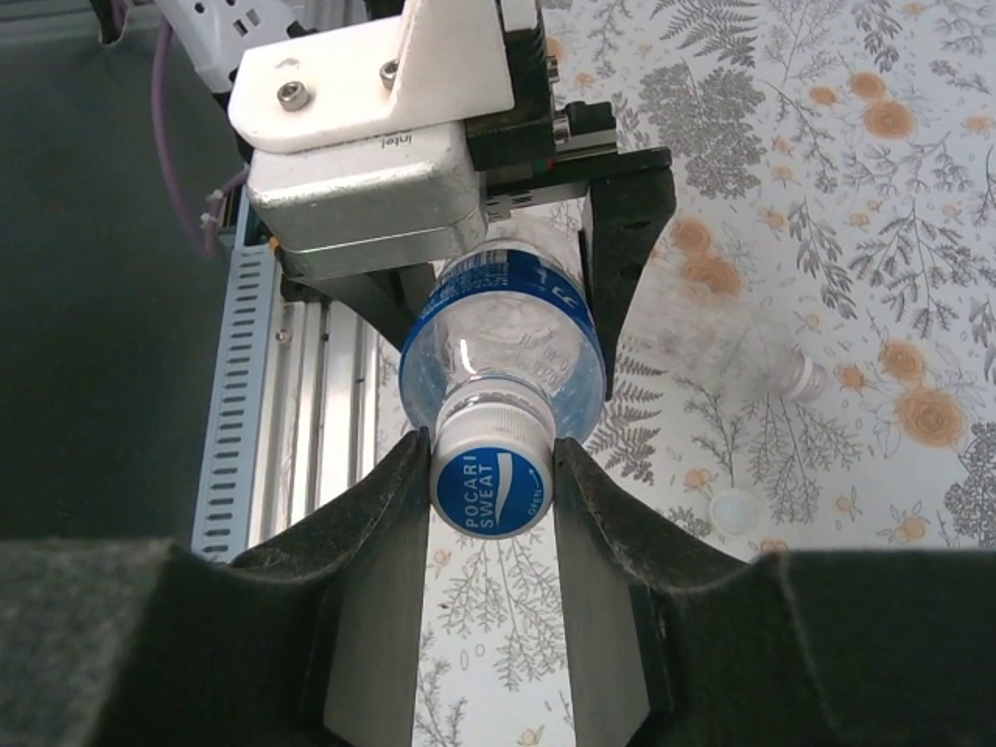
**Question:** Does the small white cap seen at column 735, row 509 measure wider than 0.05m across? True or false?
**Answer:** False

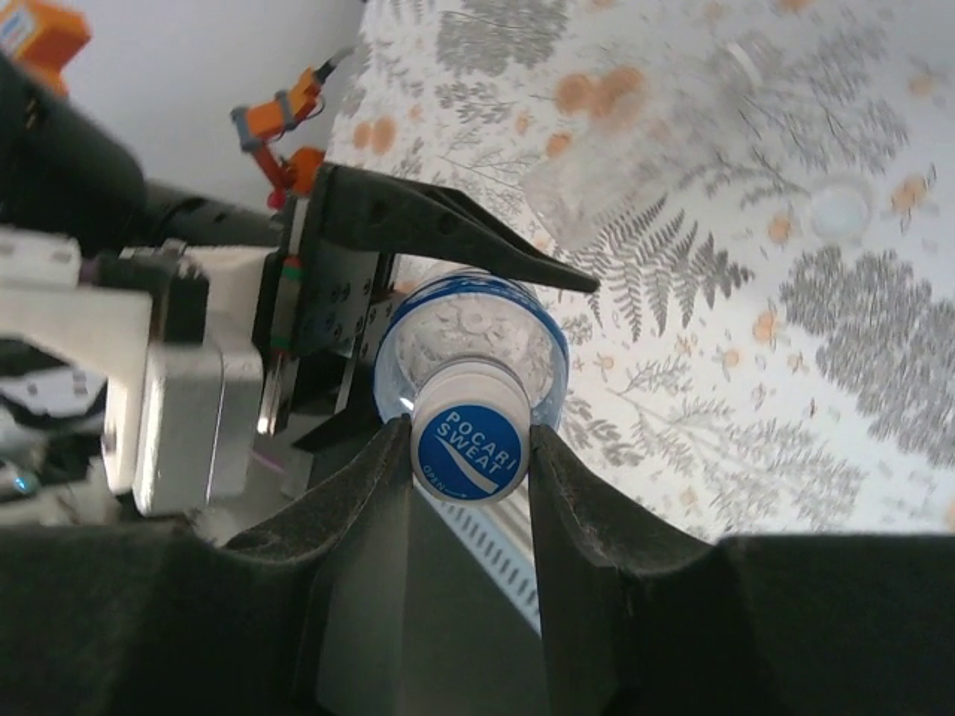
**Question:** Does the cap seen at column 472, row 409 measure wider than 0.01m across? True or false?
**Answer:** True

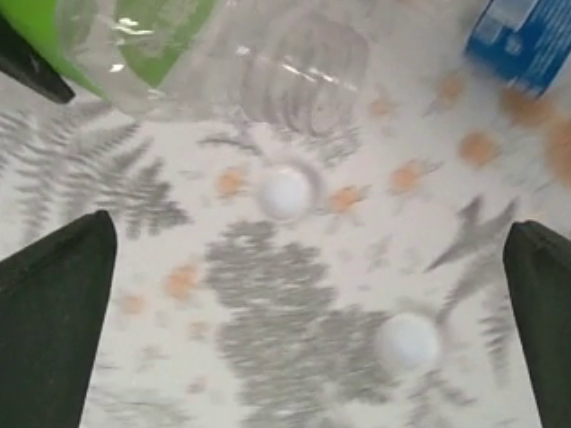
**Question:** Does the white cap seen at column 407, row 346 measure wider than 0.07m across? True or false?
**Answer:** False

